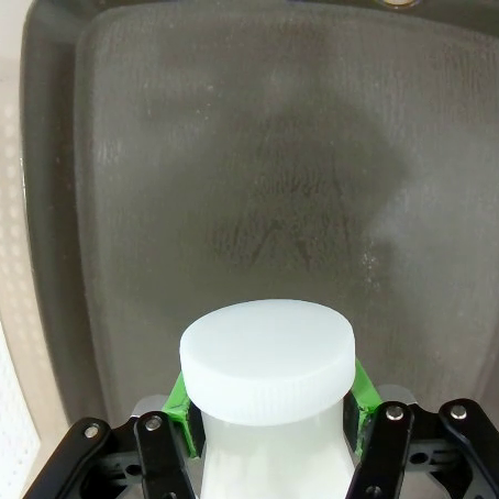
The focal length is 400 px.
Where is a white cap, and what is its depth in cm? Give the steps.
Position in the image: (262, 362)
Opposite edges: (181, 362), (354, 362)
Apparent span = 354 - 181 = 173 px
Actual span ≈ 5.4 cm
Depth = focal length * actual span / apparent span = 400 * 5.4 / 173 = 12.5 cm
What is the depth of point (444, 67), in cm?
15.9
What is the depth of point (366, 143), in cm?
17.6
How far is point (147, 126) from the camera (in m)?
0.177
